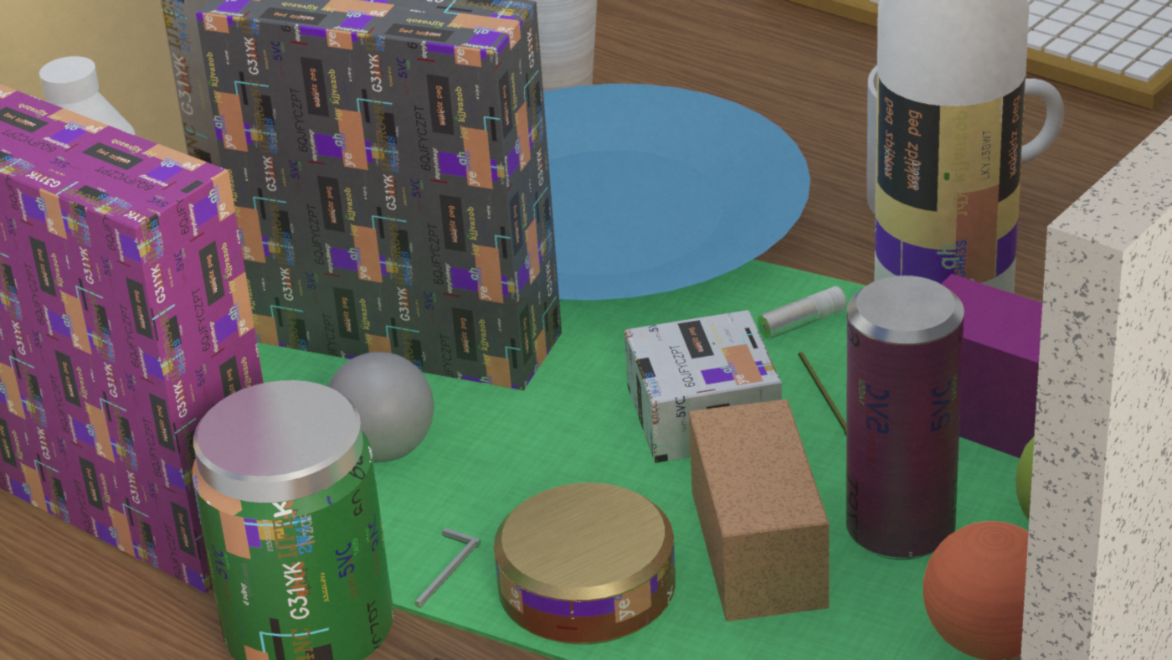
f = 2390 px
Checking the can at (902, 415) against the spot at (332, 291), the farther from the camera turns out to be the spot at (332, 291).
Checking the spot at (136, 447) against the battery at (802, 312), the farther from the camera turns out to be the battery at (802, 312).
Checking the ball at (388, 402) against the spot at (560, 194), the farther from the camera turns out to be the spot at (560, 194).
